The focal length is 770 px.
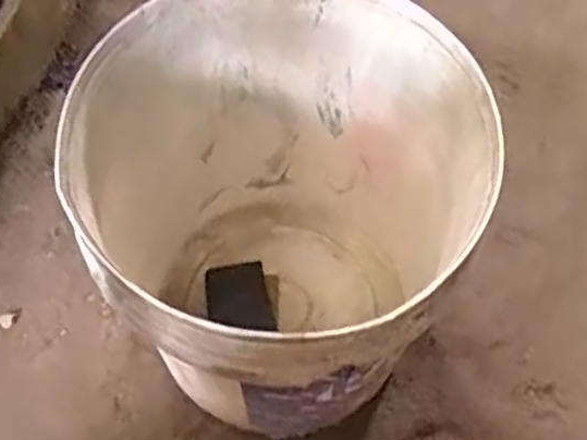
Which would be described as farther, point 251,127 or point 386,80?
point 251,127

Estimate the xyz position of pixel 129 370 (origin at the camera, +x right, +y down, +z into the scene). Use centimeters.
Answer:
(-16.3, 15.0, 75.1)

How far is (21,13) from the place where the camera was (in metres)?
0.892

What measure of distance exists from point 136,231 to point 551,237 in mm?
437

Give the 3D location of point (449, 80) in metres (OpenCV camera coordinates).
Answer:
(0.114, -0.102, 0.571)

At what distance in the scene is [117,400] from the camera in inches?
28.84

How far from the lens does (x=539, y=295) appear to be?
0.789 metres

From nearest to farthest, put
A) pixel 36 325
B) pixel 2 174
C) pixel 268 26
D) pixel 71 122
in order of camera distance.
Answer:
pixel 71 122, pixel 268 26, pixel 36 325, pixel 2 174

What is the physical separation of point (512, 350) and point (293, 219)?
259 mm

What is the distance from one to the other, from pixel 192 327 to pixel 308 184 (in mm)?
363

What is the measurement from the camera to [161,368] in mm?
750

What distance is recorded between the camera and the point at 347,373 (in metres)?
0.579

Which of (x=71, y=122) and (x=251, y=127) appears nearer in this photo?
(x=71, y=122)

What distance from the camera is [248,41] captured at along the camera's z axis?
0.642m

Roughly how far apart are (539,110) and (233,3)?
0.465 meters

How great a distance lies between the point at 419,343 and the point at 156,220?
0.282m

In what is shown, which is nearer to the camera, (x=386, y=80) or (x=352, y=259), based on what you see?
(x=386, y=80)

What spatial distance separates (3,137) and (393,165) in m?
0.446

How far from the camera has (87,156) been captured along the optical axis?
560mm

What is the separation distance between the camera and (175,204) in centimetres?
73.8

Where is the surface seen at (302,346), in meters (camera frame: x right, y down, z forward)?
(0.005, 0.075, 0.454)

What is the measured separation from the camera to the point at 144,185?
656 millimetres

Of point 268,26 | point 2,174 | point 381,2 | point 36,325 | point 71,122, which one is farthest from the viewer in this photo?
point 2,174
